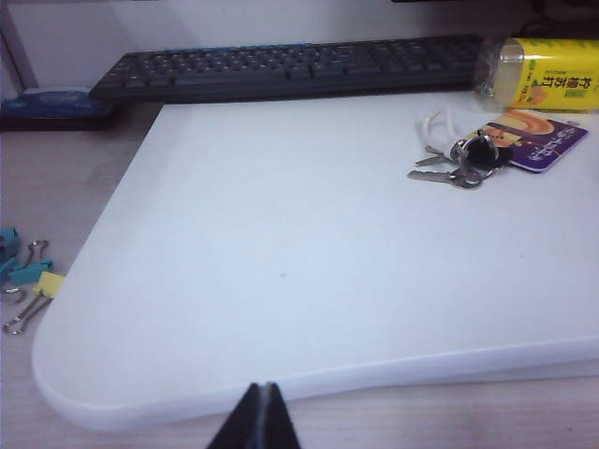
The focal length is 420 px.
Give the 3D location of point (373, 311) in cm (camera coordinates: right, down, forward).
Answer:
(3.4, 4.4, 21.6)

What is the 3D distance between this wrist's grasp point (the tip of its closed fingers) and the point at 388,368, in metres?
0.110

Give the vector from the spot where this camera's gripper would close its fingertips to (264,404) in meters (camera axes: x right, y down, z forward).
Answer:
(0.000, -0.001, -0.007)

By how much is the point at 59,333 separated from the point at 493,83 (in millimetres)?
409

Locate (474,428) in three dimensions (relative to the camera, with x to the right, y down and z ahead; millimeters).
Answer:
(87, 107, 224)

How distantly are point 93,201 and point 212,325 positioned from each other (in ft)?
0.796

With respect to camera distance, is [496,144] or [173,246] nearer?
[173,246]

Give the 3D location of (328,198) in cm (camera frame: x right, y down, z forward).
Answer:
(1.5, -1.9, 29.7)

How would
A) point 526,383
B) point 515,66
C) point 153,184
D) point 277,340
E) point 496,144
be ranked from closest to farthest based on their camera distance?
point 277,340 → point 526,383 → point 153,184 → point 496,144 → point 515,66

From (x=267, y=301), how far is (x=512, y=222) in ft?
0.546

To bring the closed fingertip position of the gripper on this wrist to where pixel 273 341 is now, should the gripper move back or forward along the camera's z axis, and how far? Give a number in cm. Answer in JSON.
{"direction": "forward", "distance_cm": 10.8}

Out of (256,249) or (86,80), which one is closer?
(256,249)

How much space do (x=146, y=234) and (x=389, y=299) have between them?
15.6 centimetres

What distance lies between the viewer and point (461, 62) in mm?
446

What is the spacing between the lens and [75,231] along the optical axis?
0.356 m

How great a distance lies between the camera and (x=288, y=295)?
22.6 cm

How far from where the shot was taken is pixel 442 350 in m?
0.198

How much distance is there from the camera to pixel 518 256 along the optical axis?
0.813ft

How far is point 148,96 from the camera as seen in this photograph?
0.424m

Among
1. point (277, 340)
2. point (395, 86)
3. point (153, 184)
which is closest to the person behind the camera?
point (277, 340)

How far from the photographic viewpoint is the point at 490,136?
0.358m

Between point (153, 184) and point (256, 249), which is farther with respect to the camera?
point (153, 184)

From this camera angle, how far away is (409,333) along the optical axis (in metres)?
0.205

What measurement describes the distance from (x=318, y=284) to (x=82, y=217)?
248mm

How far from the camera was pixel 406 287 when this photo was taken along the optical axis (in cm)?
22.9

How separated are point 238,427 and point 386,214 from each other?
21.7 cm

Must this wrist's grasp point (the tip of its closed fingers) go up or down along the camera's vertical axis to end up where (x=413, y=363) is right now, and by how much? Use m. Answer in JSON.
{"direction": "down", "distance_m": 0.025}
